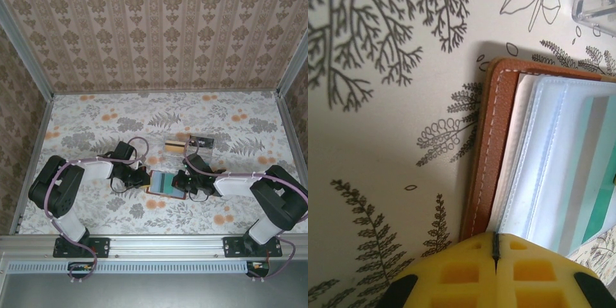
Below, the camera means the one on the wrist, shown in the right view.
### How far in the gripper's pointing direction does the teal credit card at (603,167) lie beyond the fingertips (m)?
about 0.044 m

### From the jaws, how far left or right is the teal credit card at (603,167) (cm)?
right: 5.7 cm

